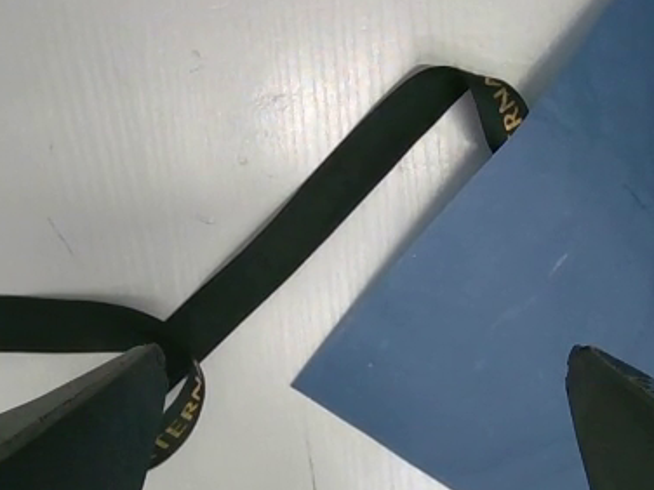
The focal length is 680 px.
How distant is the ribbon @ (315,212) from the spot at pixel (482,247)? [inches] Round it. Straight line: 3 inches.
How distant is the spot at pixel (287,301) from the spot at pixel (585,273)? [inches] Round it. Straight line: 6 inches.
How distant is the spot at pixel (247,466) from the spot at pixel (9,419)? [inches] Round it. Straight line: 9 inches.
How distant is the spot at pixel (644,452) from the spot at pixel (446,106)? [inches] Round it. Straight line: 9 inches.
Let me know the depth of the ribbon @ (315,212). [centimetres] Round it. It's about 30 centimetres away.
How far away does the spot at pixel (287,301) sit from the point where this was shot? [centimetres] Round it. Close to 31 centimetres.
